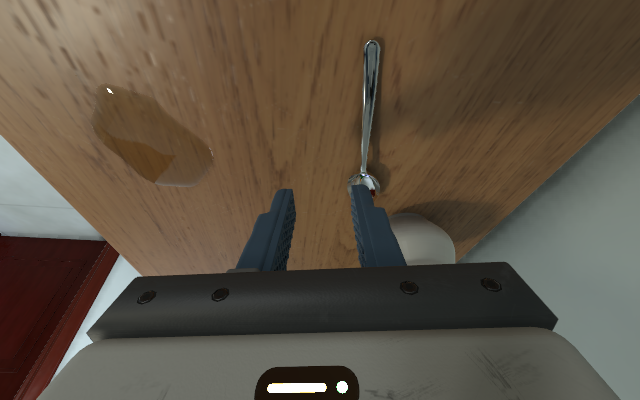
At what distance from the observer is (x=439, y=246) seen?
23.3cm

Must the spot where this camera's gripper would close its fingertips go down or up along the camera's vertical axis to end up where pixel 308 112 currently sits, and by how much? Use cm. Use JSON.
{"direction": "up", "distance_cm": 6.2}

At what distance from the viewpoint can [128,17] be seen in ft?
0.457

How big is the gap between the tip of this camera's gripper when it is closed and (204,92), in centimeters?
10.5

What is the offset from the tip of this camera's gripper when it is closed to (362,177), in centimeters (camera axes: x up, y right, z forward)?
(2.0, 3.5, 6.5)

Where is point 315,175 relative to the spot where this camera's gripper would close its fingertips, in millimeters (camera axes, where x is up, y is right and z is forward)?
(22, -6, 66)

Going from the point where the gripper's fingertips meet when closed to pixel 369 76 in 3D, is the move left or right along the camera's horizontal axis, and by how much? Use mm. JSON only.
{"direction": "right", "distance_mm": 29}

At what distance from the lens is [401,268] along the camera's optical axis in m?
0.075

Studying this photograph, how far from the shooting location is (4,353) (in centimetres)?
139.4

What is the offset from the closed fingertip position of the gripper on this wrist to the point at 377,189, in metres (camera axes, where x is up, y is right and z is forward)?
(0.010, 0.048, 0.065)

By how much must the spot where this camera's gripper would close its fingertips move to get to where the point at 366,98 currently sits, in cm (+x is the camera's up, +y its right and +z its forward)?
(6.6, 2.8, 0.6)

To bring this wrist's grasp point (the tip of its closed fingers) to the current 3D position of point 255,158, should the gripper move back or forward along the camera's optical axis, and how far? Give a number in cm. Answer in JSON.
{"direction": "forward", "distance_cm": 5.1}

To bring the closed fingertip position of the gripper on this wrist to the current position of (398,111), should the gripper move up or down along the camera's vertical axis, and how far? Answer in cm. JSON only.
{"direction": "up", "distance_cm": 6.2}

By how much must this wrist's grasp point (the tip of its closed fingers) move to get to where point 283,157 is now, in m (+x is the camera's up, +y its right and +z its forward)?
(0.035, -0.032, 0.050)

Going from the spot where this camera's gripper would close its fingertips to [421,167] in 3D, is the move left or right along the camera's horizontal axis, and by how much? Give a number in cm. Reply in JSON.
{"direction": "right", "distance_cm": 8.5}

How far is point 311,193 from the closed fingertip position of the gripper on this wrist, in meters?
0.085

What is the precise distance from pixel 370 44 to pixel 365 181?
11.2 centimetres

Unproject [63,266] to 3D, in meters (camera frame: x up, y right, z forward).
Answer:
(-0.437, -1.686, 1.719)
